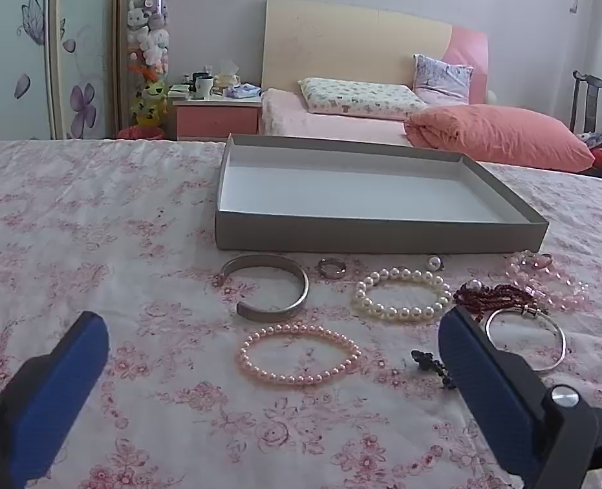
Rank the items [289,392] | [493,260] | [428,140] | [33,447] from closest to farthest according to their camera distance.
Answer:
[33,447]
[289,392]
[493,260]
[428,140]

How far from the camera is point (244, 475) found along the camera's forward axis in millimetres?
165

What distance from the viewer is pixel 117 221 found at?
33.8 cm

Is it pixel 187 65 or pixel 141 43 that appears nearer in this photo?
pixel 141 43

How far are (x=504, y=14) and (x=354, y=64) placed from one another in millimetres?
1229

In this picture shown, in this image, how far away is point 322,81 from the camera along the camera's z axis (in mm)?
2073

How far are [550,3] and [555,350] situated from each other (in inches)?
123.96

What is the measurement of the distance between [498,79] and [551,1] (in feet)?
2.760

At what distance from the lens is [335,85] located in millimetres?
2044

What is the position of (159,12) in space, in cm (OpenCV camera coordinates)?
(-74.9, -122.8, 176.2)

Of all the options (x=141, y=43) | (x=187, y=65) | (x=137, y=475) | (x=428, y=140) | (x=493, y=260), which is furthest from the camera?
(x=187, y=65)

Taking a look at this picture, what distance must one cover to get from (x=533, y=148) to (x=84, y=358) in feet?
5.080

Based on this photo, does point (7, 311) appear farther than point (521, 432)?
Yes

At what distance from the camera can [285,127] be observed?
1.666m

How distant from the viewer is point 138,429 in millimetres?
175

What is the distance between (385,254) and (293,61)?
207.3 centimetres

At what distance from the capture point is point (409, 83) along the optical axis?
7.445 feet

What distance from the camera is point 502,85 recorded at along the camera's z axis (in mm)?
2440

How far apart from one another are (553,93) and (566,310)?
3113mm

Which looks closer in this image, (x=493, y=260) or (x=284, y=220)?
(x=284, y=220)

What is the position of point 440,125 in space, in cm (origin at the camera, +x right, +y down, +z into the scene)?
(54.1, -44.3, 141.1)

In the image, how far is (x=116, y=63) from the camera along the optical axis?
6.493 feet

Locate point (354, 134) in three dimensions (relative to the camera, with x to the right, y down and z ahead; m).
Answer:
(0.236, -0.471, 1.667)
